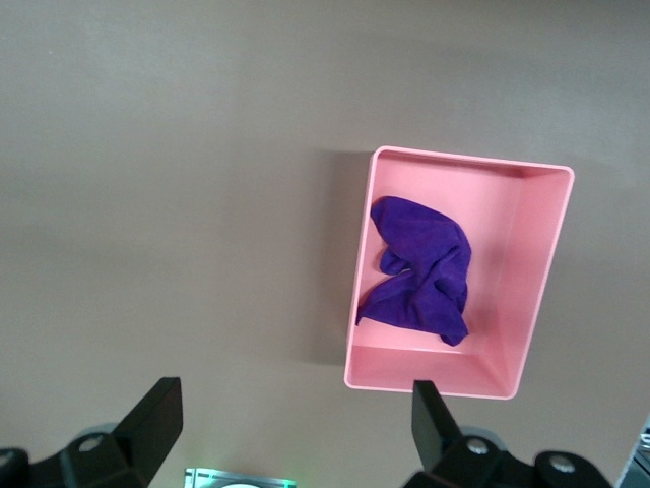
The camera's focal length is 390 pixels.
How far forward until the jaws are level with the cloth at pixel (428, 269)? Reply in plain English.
Roughly 37.8 centimetres ahead of the tips.

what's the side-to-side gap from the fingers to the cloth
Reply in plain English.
For the cloth: 15.3 centimetres right.

